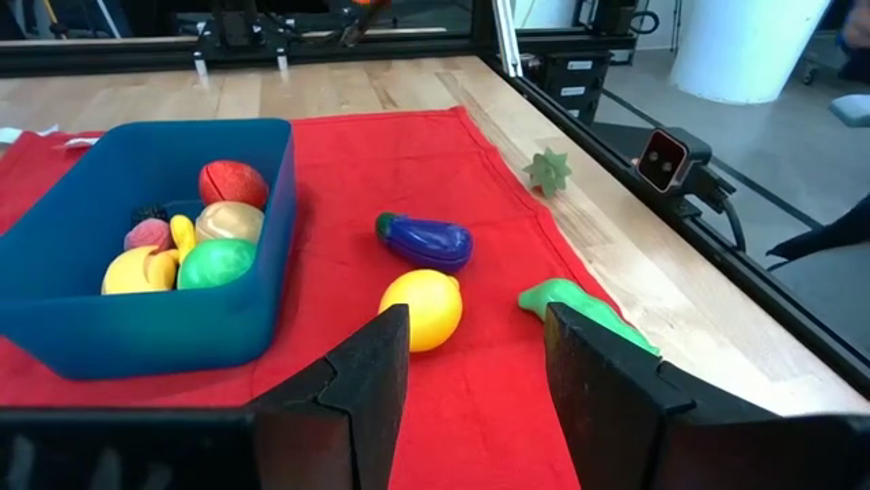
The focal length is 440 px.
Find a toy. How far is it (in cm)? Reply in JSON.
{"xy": [424, 287], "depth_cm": 23.5}
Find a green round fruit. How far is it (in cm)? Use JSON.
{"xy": [219, 260], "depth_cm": 23.6}
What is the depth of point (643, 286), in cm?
29.6
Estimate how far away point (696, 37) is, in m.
3.031
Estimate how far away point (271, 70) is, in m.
0.619
